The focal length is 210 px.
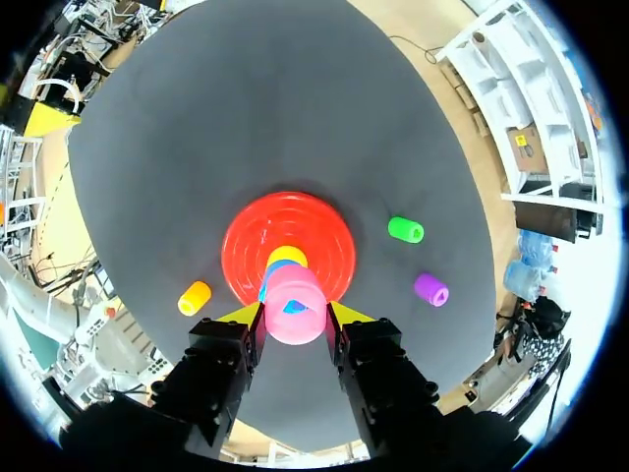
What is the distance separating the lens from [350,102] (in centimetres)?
23.9

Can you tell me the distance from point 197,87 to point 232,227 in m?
0.223

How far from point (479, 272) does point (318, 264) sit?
325 mm

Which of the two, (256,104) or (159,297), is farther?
(159,297)

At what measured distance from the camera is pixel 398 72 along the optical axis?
0.227 m

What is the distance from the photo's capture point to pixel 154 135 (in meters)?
0.235

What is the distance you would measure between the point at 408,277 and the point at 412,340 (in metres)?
0.137

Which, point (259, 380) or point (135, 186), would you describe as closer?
point (135, 186)

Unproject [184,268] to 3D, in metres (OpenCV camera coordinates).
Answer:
(-0.175, 0.058, 0.269)

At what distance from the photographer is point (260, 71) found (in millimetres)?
226

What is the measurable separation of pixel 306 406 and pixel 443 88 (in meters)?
1.625

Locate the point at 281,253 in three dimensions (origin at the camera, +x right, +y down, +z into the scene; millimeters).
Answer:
(-23, 25, 223)

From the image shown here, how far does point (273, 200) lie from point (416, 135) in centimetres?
22.4

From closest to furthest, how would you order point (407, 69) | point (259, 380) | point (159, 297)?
point (407, 69), point (159, 297), point (259, 380)

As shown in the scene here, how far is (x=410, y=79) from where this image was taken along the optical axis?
229mm

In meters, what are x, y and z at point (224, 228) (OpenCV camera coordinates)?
(-0.103, -0.002, 0.262)

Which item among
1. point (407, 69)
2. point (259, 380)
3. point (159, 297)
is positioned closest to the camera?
point (407, 69)

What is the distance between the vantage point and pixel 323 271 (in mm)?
249

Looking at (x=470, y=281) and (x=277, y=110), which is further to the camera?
(x=470, y=281)

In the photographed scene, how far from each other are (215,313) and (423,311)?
0.339 m

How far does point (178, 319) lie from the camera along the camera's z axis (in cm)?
28.3

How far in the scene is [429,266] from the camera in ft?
0.919

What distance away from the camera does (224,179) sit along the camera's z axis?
25.2 cm
